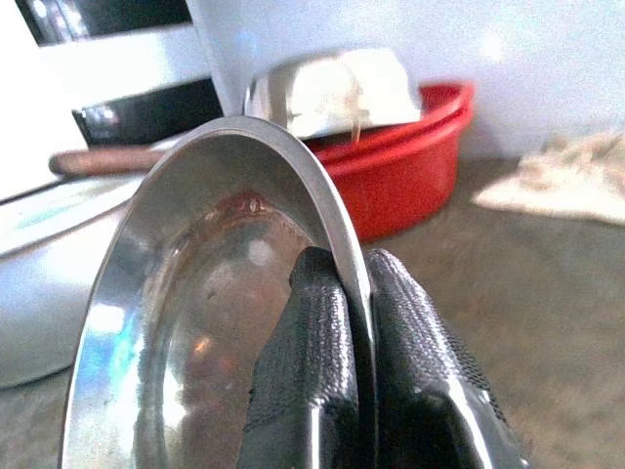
- depth to pixel <32, 327> (centimetres): 29
- greater camera distance (pixel <428, 307>, pixel <246, 348>): pixel <246, 348>
- farther of pixel <254, 231> and pixel <463, 318>: pixel <463, 318>
- point-to-point distance pixel <604, 336>–pixel <246, 348> (centimetres): 20
- pixel <428, 307> / pixel <117, 61> distance (centimetres): 73
